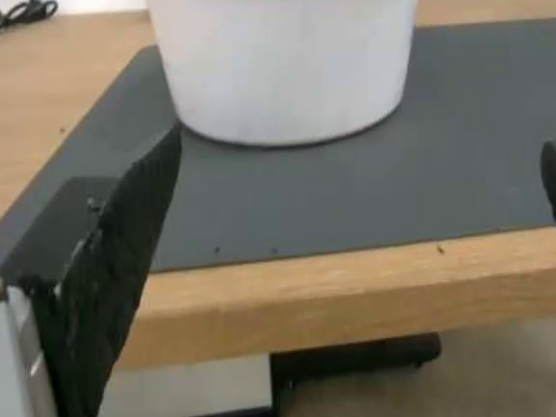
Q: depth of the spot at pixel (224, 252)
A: 9.7 inches
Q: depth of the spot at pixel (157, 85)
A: 18.4 inches
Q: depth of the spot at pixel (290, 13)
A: 11.1 inches
